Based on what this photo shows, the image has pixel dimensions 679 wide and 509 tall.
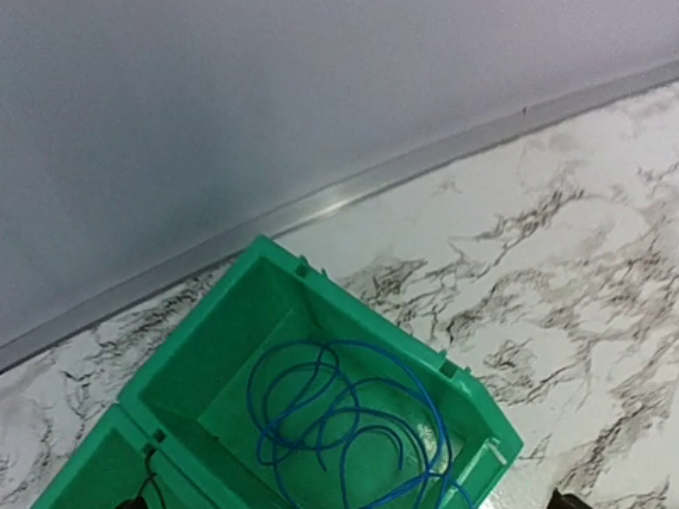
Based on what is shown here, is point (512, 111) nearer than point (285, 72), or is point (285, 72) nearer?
point (285, 72)

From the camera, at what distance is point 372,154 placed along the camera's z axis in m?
0.368

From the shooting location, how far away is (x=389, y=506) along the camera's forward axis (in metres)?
0.248

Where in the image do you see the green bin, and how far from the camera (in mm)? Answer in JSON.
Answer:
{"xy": [188, 334], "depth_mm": 234}

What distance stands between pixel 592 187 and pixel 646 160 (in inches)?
2.65

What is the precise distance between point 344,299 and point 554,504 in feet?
0.514

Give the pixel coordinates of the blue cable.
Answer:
[350, 446]

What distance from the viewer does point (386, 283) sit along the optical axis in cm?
32.0

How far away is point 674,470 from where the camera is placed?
228 mm

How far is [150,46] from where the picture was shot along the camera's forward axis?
0.219 metres

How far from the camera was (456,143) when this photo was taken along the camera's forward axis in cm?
37.0

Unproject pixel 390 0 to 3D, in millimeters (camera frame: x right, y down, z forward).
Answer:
(30, -151, 253)

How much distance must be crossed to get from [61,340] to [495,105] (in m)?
0.413

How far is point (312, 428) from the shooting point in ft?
0.909

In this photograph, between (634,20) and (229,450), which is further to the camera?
(634,20)

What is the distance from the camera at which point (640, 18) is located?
334 mm

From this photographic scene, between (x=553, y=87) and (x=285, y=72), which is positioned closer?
(x=285, y=72)

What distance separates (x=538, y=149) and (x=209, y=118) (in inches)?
9.96

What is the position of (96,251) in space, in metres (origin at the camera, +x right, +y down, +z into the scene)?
(-0.183, -0.004, 0.325)
